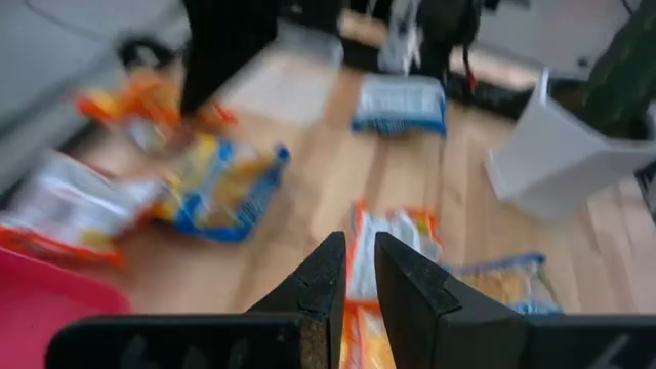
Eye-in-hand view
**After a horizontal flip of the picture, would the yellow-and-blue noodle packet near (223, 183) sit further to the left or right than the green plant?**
right

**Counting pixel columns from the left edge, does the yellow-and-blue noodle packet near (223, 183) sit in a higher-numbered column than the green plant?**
no

